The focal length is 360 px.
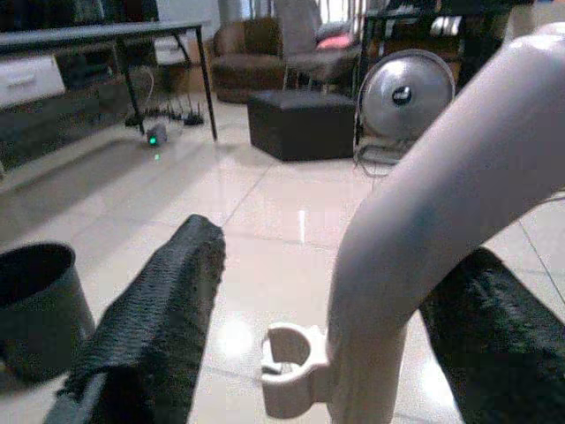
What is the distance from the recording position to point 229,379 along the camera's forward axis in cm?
85.0

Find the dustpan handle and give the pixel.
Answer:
(415,230)

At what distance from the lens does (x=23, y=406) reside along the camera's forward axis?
2.904ft

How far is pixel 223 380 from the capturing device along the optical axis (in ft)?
2.79

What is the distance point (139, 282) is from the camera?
2.83 inches

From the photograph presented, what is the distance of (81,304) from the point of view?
3.028 feet
